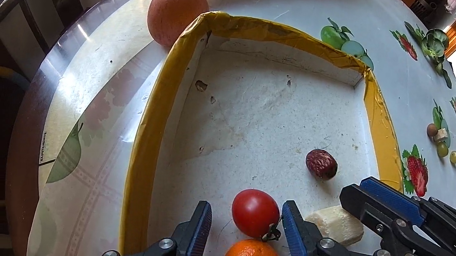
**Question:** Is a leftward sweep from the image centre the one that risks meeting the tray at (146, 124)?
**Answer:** Yes.

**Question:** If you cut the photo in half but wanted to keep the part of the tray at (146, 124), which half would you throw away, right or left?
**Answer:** Right.

